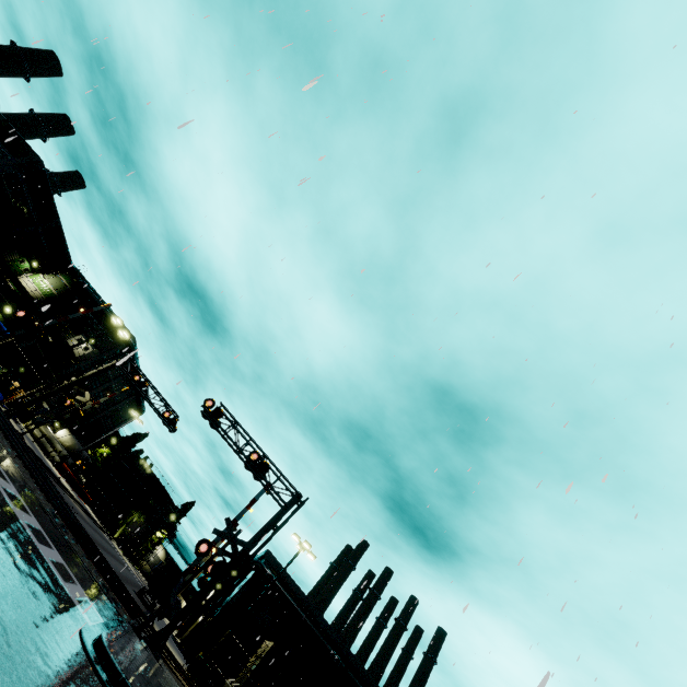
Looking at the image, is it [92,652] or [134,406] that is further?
[134,406]

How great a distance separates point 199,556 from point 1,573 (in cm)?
1086

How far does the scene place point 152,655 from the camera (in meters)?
13.7

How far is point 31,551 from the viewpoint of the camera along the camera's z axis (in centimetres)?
890

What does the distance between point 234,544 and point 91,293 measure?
154 feet

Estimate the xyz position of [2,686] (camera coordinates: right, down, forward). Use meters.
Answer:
(-3.96, 3.95, 4.00)

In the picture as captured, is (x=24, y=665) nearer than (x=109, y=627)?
Yes

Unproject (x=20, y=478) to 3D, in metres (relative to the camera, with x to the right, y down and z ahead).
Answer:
(-14.15, 5.86, 15.07)

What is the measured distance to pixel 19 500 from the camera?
1179cm

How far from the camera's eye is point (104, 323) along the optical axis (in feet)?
159

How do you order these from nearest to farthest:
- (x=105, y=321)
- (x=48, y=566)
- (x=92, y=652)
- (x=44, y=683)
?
(x=44, y=683) < (x=92, y=652) < (x=48, y=566) < (x=105, y=321)

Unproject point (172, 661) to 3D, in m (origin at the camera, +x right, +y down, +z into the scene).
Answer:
(-9.40, 17.16, 18.83)

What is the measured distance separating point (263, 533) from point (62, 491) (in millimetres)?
27786

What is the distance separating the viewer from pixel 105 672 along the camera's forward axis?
7521 mm

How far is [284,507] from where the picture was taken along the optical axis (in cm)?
1954

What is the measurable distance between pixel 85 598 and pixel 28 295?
47.0 m

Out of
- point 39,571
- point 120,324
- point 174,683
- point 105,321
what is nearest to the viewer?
point 39,571

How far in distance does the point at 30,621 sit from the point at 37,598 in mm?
1458

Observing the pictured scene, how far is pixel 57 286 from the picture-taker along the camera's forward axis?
4904cm

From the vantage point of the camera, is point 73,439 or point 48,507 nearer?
point 48,507

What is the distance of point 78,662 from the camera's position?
6.77 m

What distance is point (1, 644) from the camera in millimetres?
4581

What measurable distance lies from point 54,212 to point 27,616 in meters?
54.8
